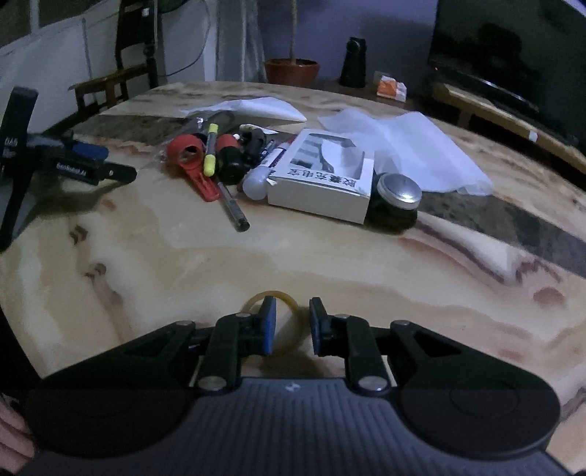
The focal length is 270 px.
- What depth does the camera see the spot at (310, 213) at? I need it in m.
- 0.242 metres
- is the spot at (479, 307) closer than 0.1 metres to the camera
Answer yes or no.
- no
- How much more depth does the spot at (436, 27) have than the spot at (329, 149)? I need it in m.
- 0.475 metres
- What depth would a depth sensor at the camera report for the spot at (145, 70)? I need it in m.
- 1.106 metres
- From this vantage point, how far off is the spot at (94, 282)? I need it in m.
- 0.174 metres
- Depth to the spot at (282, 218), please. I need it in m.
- 0.235 metres
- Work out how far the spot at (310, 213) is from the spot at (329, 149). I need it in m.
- 0.076 metres
